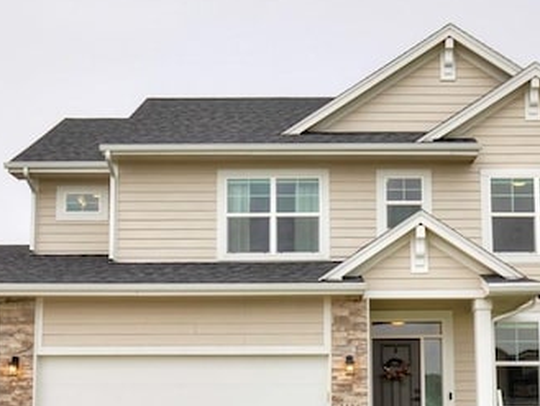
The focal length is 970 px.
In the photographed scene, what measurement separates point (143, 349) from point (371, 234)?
180 inches

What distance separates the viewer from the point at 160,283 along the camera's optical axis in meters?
15.3

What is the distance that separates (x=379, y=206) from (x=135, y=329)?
4948mm

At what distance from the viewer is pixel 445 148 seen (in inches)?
671

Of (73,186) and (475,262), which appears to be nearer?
(475,262)

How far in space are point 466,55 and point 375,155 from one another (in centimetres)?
291

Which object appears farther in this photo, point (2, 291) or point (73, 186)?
point (73, 186)

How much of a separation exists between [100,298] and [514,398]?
731 centimetres

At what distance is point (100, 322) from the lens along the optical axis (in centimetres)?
1562

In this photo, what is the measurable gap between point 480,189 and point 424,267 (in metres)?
2.79

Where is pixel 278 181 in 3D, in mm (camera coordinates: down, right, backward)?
(-383, 147, -17544)

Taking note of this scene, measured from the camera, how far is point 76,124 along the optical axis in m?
20.8

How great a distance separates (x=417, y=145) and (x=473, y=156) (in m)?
1.04

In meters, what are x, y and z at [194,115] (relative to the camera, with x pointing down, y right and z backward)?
(-1.73, -1.51, -19.38)

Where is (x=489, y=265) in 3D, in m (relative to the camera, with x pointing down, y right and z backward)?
(0.98, 3.44, -15.21)

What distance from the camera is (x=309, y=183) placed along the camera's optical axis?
17.5 metres

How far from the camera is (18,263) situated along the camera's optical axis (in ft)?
57.2

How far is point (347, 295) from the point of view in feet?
50.1

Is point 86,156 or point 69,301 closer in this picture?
point 69,301

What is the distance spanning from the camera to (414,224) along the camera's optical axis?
1520 centimetres

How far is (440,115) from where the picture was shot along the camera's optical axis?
18129 millimetres
